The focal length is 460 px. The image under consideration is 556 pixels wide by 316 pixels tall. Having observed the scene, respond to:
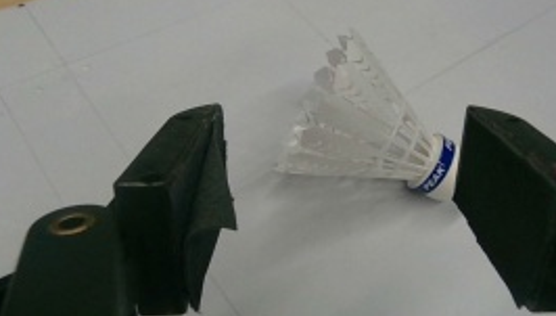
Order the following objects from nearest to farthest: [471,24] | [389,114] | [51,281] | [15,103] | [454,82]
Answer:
1. [51,281]
2. [389,114]
3. [15,103]
4. [454,82]
5. [471,24]

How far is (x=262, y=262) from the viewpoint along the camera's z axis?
17.6 cm

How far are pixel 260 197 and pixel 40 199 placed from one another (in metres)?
0.085

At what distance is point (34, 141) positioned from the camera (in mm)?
200

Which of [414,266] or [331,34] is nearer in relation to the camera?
[414,266]

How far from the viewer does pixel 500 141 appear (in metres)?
0.091

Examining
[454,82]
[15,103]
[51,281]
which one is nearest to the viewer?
[51,281]

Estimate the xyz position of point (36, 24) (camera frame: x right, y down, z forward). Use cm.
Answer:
(-11.9, -6.6, 23.8)

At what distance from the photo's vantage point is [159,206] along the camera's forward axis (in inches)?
3.10

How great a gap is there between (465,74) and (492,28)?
5.0cm

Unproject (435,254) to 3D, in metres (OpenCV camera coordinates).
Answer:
(0.066, 0.040, 0.183)

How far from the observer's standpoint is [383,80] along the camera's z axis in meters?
0.166

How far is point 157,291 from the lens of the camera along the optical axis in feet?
0.275

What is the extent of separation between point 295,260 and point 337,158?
0.044m

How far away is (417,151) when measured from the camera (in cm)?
17.7

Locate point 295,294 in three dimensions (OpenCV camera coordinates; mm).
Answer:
(7, 51, 170)

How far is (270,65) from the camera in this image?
9.26 inches

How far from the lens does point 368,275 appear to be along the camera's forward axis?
176mm

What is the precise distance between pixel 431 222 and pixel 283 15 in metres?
0.142

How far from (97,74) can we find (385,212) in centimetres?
14.9

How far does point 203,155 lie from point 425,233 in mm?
123

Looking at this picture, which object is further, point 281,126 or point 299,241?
point 281,126
